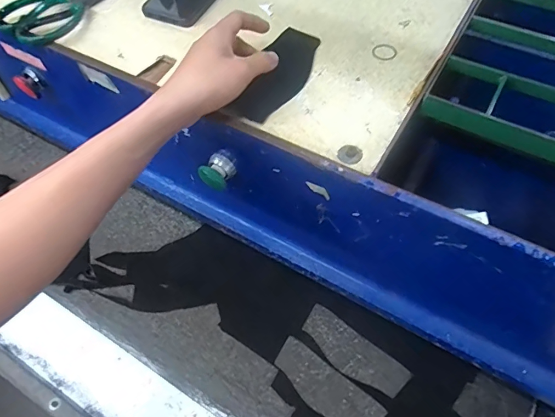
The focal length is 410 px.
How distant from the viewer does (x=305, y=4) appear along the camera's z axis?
1.809 ft

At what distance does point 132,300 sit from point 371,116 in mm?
452

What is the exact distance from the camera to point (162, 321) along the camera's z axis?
0.627 metres

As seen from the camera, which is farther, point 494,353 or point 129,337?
point 129,337

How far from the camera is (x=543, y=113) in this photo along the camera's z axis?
17.36 inches

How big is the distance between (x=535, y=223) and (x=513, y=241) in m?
0.237

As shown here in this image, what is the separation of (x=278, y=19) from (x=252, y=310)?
412mm

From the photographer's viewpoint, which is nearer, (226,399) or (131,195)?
(226,399)

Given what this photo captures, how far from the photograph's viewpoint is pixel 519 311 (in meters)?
0.455

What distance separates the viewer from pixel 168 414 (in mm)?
581

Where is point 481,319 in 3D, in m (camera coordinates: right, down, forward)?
(0.235, 0.128, 0.477)

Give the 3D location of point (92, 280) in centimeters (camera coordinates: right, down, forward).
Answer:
(-29.4, 11.5, 65.7)

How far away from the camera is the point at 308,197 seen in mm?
450

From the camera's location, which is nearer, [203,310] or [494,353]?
[494,353]

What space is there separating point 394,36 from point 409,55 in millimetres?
39

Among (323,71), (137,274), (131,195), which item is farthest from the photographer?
(131,195)

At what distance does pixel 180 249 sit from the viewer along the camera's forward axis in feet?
2.231

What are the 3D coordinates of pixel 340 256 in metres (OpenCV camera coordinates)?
(0.081, 0.062, 0.530)

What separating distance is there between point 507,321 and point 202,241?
44.8 centimetres

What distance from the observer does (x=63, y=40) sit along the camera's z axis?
19.95 inches

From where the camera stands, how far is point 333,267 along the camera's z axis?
0.545 meters

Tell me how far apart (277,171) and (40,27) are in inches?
13.95

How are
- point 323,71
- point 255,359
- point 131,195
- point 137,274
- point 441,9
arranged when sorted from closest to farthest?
1. point 323,71
2. point 441,9
3. point 255,359
4. point 137,274
5. point 131,195
